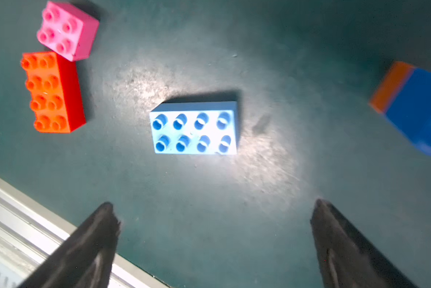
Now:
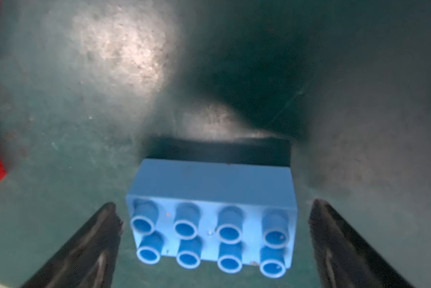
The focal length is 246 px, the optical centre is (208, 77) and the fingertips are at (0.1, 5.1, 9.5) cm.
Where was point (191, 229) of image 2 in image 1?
[180, 125]
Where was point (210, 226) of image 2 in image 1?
[191, 124]
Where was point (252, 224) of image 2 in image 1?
[212, 121]
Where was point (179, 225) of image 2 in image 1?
[175, 122]
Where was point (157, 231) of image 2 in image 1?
[164, 132]
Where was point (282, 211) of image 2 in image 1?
[227, 113]
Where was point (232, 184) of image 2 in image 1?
[203, 105]
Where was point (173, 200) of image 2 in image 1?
[173, 112]
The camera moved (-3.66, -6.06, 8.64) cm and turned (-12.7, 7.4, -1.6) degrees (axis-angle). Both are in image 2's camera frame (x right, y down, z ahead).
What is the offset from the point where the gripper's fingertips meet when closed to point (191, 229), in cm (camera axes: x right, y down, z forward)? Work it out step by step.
Same point in image 1: (180, 125)
Lens distortion: small
With the camera's turn undone = (180, 125) rotated by (12.7, -7.4, 1.6) degrees = (147, 69)
Shift in y = 69 - 229 = -160 px
Pixels from centre = 69 - 77 = -8 px
Depth = (focal length * move down - pixels from centre * move ahead) / shift = (246 * (-6.06) - (-8) * 8.64) / (-160) = (-1490.76 - (-69.12)) / (-160) = -1421.64 / (-160) = 8.9 cm
Right of the camera ~ -0.6 cm
Down from the camera ~ 5.1 cm
From the fingertips = (right, down, depth) - fingertips = (-0.6, 5.1, 8.9) - (0.1, 5.1, 9.5) = (-0.7, 0.0, -0.6) cm
Would closing now pinch that exact spot? yes
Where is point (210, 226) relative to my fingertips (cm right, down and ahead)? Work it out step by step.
Same point in image 1: (191, 124)
Lens distortion: small
With the camera's turn undone = (191, 124) rotated by (12.7, -7.4, 1.6) degrees = (159, 68)
Shift in y = 68 - 226 = -158 px
Pixels from centre = 68 - 77 = -9 px
Depth = (focal length * move down - pixels from centre * move ahead) / shift = (246 * (-6.06) - (-9) * 8.64) / (-158) = (-1490.76 - (-77.76)) / (-158) = -1413 / (-158) = 8.9 cm
Right of the camera ~ 0.1 cm
Down from the camera ~ 5.0 cm
From the fingertips = (right, down, depth) - fingertips = (0.1, 5.0, 8.9) - (0.1, 5.1, 9.5) = (0.0, -0.1, -0.6) cm
Would closing now pinch that exact spot? yes
